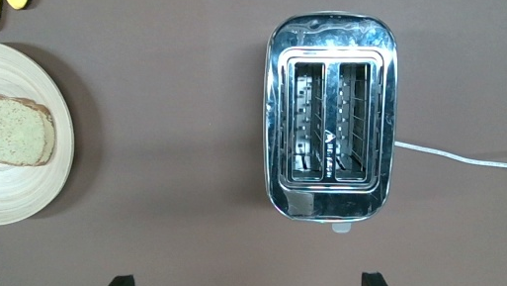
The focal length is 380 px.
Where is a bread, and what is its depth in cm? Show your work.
Position in the image: (11, 130)
Opposite edges: (5, 163), (13, 98)
Size in the image = sqrt((13 - 5)^2 + (163 - 98)^2) = 65 px
Physical size ≈ 11.1 cm
Distance = focal length * physical size / size in the image = 380 * 11.1 / 65 = 64.9 cm
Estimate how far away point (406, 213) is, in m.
0.647
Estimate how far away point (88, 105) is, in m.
0.639
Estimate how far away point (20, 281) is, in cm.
69.2
